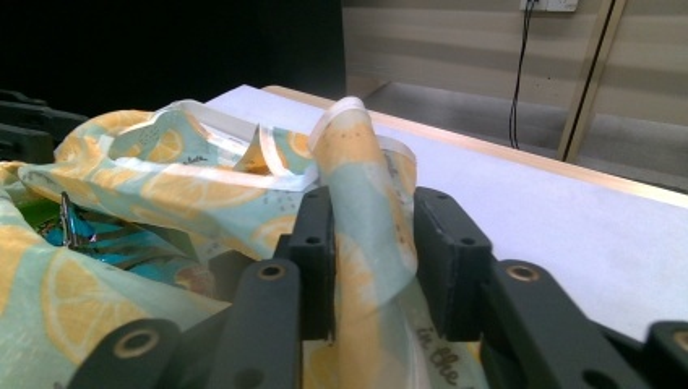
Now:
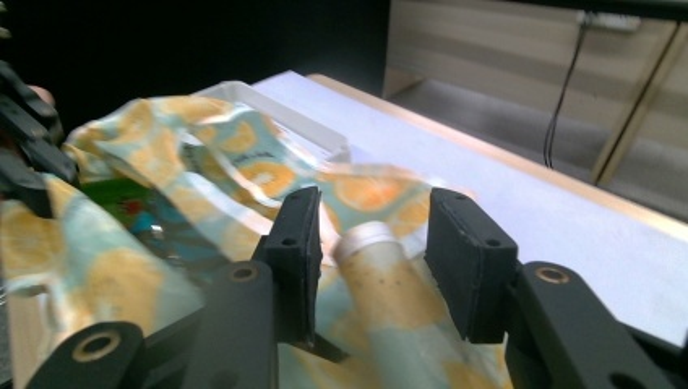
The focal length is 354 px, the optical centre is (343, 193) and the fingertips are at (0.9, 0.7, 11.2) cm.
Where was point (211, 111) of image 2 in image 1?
[134, 120]
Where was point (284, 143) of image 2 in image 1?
[216, 143]
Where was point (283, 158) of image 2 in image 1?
[217, 158]
